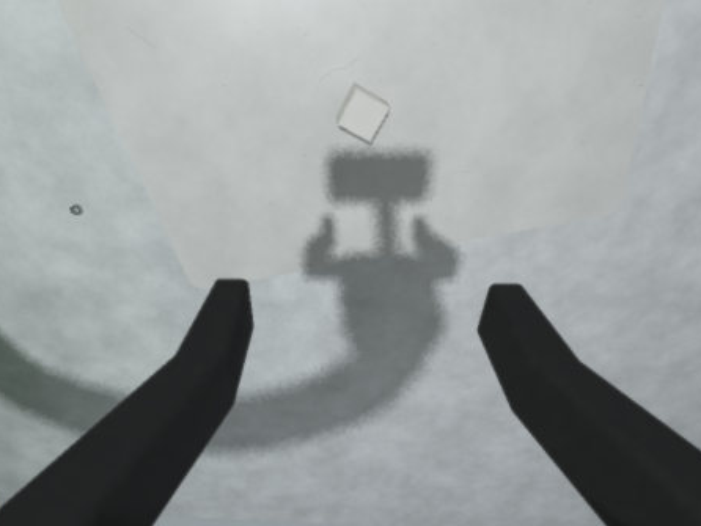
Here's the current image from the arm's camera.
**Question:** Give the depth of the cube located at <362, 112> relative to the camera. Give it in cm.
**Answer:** 34.5

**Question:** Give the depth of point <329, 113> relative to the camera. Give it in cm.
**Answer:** 37.6

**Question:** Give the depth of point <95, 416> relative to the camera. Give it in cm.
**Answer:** 57.0

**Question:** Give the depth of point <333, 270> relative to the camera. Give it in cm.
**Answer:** 46.5

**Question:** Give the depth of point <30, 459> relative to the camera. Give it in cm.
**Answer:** 61.3

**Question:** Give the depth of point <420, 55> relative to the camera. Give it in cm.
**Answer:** 35.7

